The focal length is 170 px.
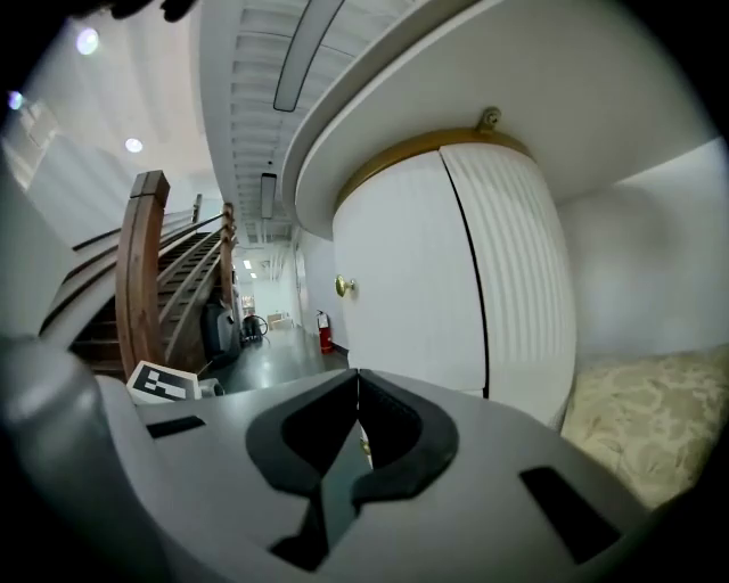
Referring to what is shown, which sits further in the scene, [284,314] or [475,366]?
[284,314]

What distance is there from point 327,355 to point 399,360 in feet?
5.686

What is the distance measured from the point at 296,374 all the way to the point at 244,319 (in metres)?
2.358

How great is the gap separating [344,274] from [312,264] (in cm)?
226.2

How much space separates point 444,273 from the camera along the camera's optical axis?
0.446 feet

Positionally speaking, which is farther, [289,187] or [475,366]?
[289,187]

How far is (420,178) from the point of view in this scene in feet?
0.462

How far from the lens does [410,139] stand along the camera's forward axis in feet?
0.484

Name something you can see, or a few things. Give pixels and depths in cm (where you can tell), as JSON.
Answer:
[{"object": "wooden staircase", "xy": [149, 274]}, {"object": "top knob", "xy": [344, 286], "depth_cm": 20.3}]

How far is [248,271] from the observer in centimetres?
354.8

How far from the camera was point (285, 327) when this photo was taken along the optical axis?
344.3 cm

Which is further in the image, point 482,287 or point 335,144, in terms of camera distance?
point 335,144

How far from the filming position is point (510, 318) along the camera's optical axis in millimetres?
118

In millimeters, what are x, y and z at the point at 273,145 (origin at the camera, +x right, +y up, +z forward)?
(-1170, 1844, 1711)

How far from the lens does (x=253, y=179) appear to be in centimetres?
219.9

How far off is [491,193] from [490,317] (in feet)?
0.360

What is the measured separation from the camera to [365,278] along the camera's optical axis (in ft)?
0.624

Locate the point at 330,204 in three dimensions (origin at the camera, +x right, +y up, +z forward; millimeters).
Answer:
(-55, 137, 267)
